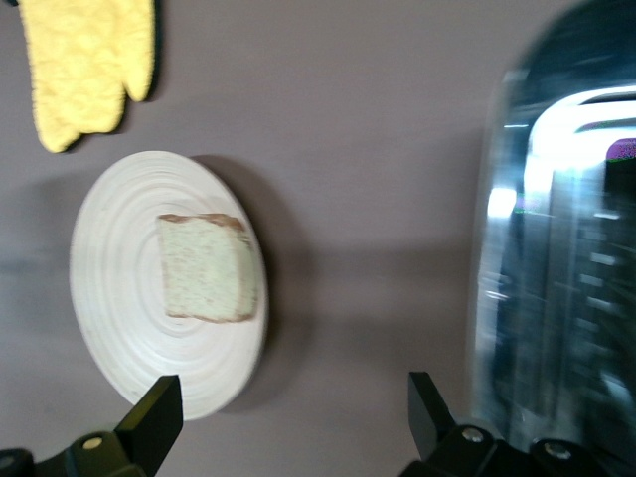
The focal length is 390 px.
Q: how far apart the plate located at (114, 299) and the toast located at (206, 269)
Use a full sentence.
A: The plate located at (114, 299) and the toast located at (206, 269) are 184 mm apart.
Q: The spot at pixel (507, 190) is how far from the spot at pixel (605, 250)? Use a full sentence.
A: The distance from the spot at pixel (605, 250) to the spot at pixel (507, 190) is 39 mm.
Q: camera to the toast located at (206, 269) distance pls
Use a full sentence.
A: Seen from the camera, the toast located at (206, 269) lies at a depth of 386 mm.
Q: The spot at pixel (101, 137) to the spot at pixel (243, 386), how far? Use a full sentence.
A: The direct distance between the spot at pixel (101, 137) and the spot at pixel (243, 386) works out to 379 mm.
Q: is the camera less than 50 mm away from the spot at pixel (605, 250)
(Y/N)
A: N
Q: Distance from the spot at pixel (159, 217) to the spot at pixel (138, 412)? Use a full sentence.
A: The distance separating the spot at pixel (138, 412) and the spot at pixel (159, 217) is roughly 336 mm.
